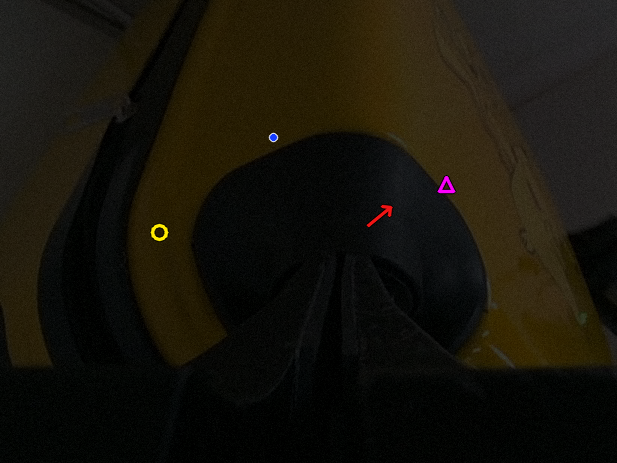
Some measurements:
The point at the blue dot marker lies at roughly 187 millimetres from the camera.
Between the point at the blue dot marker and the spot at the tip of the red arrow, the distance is 46 millimetres.
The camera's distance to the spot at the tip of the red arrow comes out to 166 millimetres.
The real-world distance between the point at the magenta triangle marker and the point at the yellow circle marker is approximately 96 millimetres.
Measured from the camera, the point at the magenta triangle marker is 201 millimetres away.
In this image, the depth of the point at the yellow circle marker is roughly 179 millimetres.
